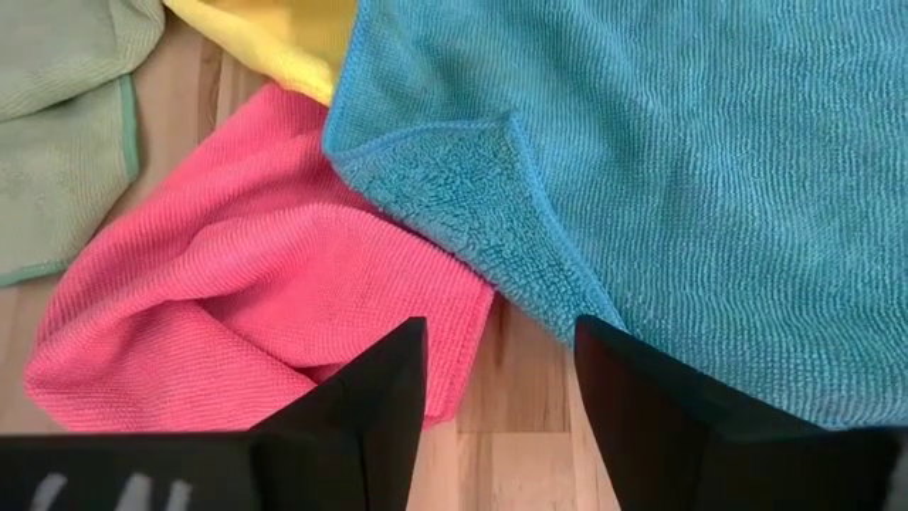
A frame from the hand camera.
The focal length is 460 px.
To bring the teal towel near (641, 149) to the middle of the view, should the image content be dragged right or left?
left
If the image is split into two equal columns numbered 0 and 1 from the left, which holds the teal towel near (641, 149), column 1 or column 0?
column 1
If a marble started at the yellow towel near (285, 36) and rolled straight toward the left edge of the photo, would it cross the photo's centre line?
no
